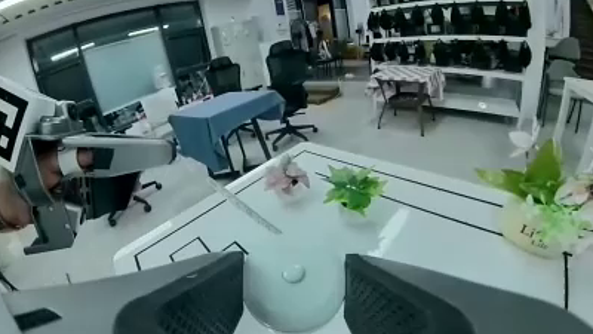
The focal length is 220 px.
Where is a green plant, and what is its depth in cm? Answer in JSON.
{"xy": [353, 190], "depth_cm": 35.0}
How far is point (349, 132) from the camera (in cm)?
271.4
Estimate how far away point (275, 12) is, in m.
5.213
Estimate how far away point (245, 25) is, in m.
4.591
